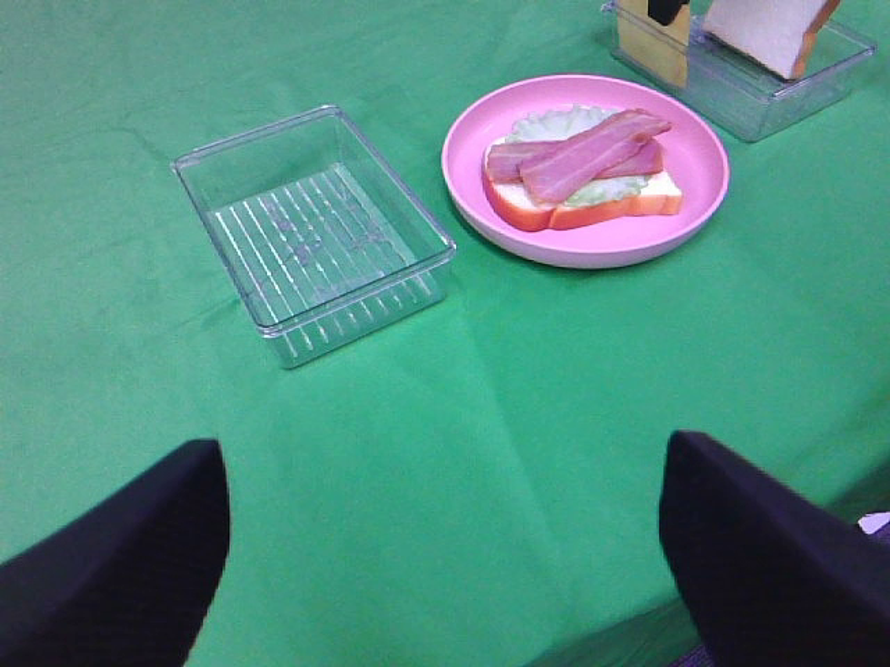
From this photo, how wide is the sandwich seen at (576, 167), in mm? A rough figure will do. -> 135 mm
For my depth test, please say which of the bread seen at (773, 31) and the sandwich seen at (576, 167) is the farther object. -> the bread
